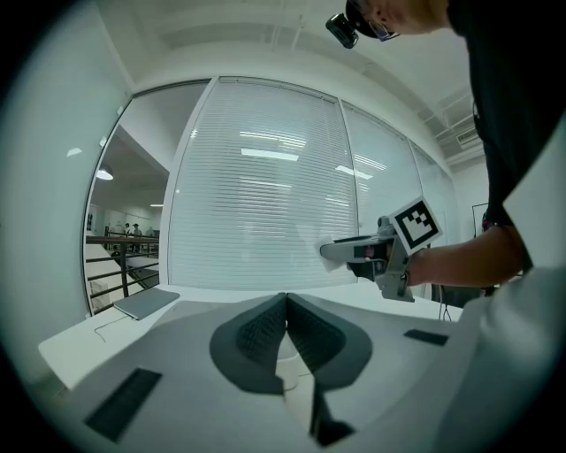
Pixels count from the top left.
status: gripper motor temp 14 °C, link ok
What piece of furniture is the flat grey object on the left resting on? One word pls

Table

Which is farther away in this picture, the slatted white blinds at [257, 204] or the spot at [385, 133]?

The spot at [385, 133].

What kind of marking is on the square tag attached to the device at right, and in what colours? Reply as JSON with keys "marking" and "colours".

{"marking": "blocky fiducial-style pattern", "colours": ["black", "white"]}

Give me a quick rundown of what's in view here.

A fisheye view from a gripper with dark ribbed fingers shows a white table in front of glass panels with blinds. On the right, a person in a dark top holds another gripper device with a square marker on it. A flat grey object lies on the left of the table, and a railing is visible through the opening beyond.

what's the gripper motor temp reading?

14 °C

